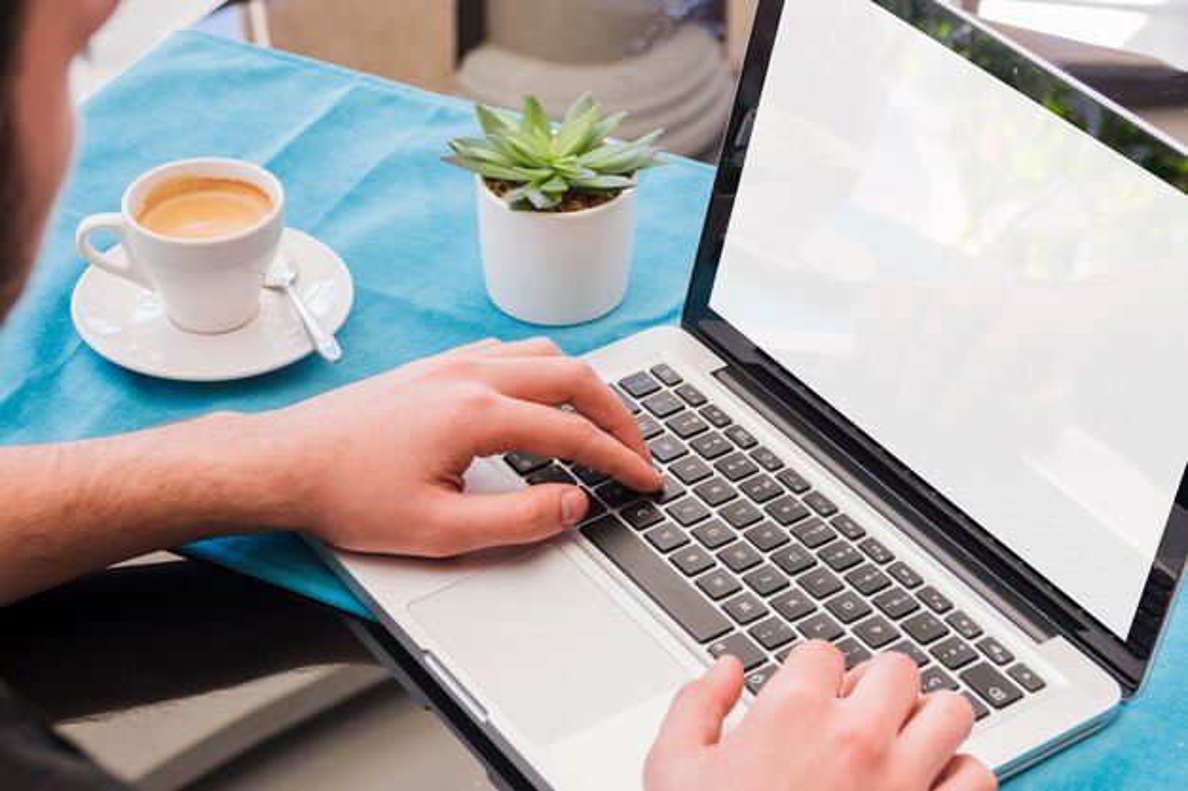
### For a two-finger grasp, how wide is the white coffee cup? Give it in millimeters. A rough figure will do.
I'd put it at 92 mm.

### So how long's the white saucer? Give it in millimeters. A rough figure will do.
It's about 128 mm long.

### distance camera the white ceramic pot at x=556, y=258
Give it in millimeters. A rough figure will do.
Looks like 1050 mm.

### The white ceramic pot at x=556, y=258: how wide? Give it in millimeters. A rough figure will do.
70 mm wide.

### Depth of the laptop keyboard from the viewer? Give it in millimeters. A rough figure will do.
It's 935 mm away.

